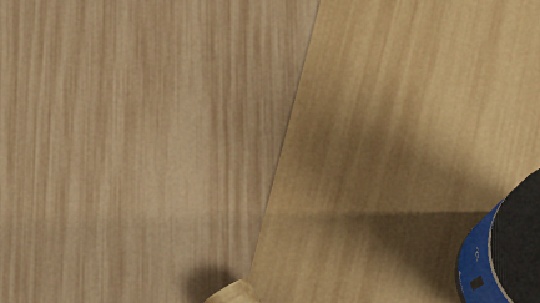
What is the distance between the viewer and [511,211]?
15.92 inches

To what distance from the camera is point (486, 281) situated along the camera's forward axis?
44.6 centimetres

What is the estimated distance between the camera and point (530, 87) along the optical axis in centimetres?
55.5

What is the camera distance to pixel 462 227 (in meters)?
0.540

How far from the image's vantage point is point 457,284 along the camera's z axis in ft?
1.736

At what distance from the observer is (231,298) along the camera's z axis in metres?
0.511

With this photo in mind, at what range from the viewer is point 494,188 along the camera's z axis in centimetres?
54.3

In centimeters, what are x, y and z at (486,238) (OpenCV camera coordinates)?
(9.2, 3.7, 43.6)

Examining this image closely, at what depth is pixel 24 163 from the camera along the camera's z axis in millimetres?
557

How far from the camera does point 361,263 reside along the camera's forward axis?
53.8 cm
